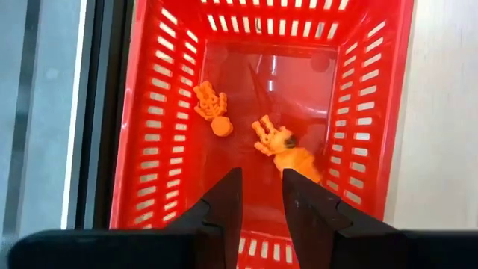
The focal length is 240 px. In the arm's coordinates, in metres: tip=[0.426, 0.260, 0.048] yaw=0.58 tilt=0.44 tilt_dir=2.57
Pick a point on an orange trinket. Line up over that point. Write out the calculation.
Orange trinket: at (287, 152)
Going straight down, the gripper lands at: (270, 170)
Offset right in the picture ≈ 0.010 m
Offset up in the picture ≈ 0.011 m
Picture right, in the arm's axes = (cos(yaw), sin(yaw)) = (cos(0.58), sin(0.58)) = (0.836, 0.548)
Picture up, in the arm's axes = (-sin(yaw), cos(yaw)) = (-0.548, 0.836)
Move = offset right * picture right + offset up * picture up = 0.010 * (0.836, 0.548) + 0.011 * (-0.548, 0.836) = (0.002, 0.015) m
Goal = tip + move = (0.426, 0.260) + (0.002, 0.015) = (0.428, 0.275) m
Distance to move = sqrt(0.002^2 + 0.015^2) = 0.015 m
Lined up to begin with (within 0.02 m)? 0.015 < 0.02, so yes
